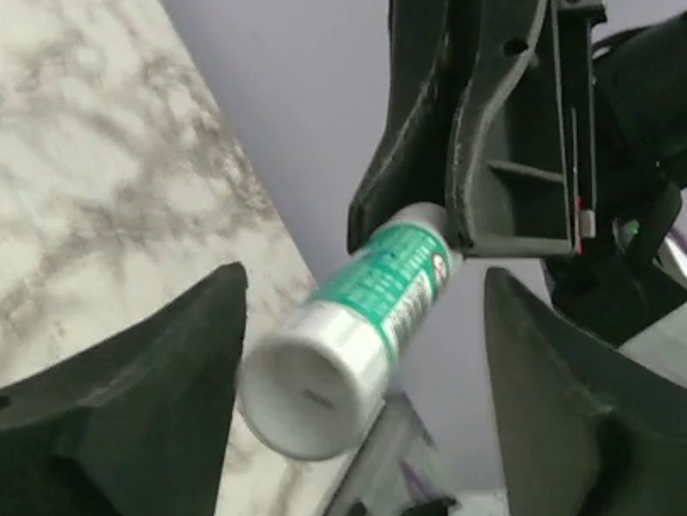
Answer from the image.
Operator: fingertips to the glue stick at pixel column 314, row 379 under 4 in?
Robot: yes
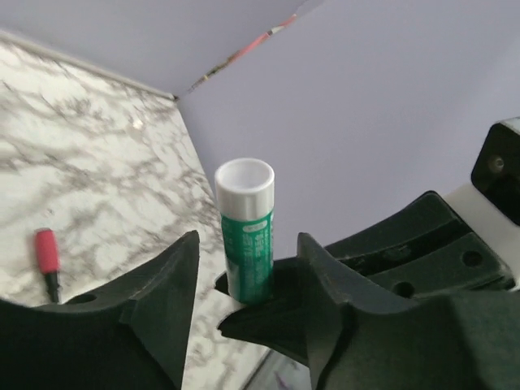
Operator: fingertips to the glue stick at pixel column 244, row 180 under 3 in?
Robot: yes
